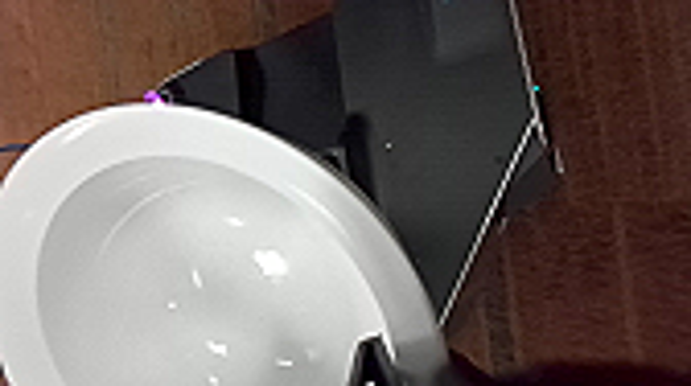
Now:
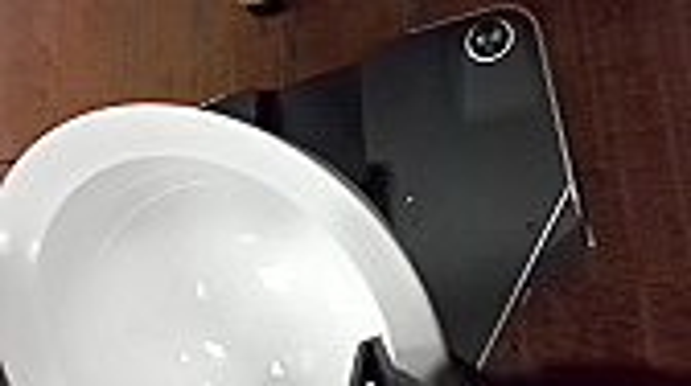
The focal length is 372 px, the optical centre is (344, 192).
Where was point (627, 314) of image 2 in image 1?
[603, 233]
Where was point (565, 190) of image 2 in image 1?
[532, 119]
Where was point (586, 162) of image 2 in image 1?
[560, 91]
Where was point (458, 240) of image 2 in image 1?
[434, 178]
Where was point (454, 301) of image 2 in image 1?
[433, 234]
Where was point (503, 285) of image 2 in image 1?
[474, 219]
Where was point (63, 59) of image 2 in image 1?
[39, 34]
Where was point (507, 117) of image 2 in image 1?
[475, 55]
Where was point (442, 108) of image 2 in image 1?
[413, 53]
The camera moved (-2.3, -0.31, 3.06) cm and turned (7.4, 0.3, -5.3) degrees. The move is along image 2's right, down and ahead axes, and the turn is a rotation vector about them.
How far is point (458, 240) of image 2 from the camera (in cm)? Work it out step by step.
Same point in image 1: (434, 178)
Lens distortion: small
With the camera's turn undone = (434, 178) rotated by (-7.4, -0.3, 5.3) degrees = (431, 234)
Shift in x = 431 - 458 = -27 px
Pixels from centre = 431 - 344 = 87 px
Depth = (focal length * move right - pixels from centre * move ahead) / shift = (372 * (-2.3) - 87 * 3.06) / (-27) = (-855.6 - 266.22) / (-27) = -1121.82 / (-27) = 41.5 cm
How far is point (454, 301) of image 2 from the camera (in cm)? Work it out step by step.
Same point in image 1: (433, 234)
Lens distortion: small
With the camera's turn undone = (433, 234) rotated by (-7.4, -0.3, 5.3) degrees = (427, 292)
Shift in x = 427 - 454 = -27 px
Pixels from centre = 427 - 344 = 83 px
Depth = (focal length * move right - pixels from centre * move ahead) / shift = (372 * (-2.3) - 83 * 3.06) / (-27) = (-855.6 - 253.98) / (-27) = -1109.58 / (-27) = 41.1 cm
